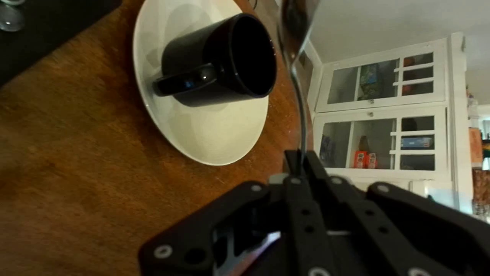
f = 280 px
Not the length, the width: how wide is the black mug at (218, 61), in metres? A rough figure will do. Somewhere near 0.08 metres.
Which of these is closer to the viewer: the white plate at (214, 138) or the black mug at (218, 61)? Closer: the black mug
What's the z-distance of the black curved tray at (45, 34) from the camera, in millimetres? 205 millimetres or so.
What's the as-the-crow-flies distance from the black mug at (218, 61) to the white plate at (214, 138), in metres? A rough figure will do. I get 0.12 metres.
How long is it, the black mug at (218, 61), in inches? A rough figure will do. I'd say 5 inches.
